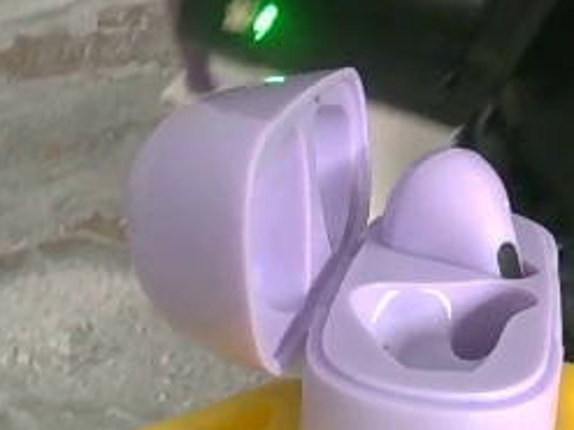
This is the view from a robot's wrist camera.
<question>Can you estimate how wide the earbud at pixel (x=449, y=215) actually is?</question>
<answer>10 mm</answer>
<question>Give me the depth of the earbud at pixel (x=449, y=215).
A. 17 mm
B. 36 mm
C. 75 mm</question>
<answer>C</answer>
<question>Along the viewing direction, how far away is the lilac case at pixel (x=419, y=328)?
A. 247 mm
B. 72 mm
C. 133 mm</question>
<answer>B</answer>
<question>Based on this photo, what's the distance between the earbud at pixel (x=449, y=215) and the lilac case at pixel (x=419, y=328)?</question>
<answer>10 mm</answer>
